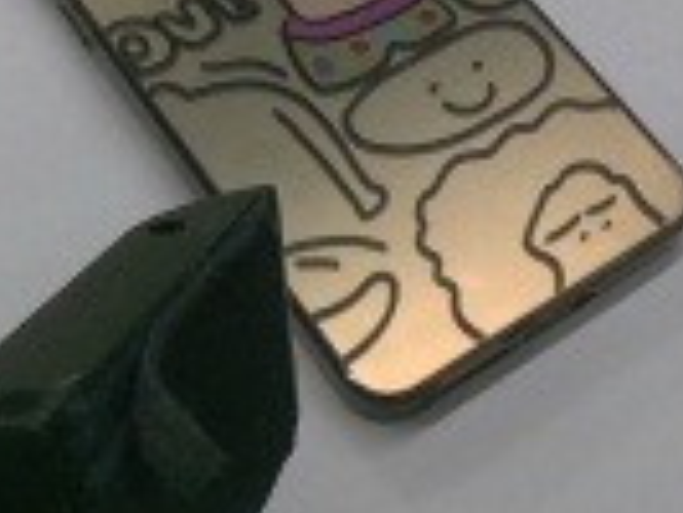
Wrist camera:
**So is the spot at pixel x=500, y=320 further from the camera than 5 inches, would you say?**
Yes

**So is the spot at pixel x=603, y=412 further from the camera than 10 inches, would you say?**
No

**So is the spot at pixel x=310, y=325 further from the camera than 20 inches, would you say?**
No

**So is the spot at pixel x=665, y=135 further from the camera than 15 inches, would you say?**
No

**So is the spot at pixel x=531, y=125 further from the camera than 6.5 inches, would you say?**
Yes

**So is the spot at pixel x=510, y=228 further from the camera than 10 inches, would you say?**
No

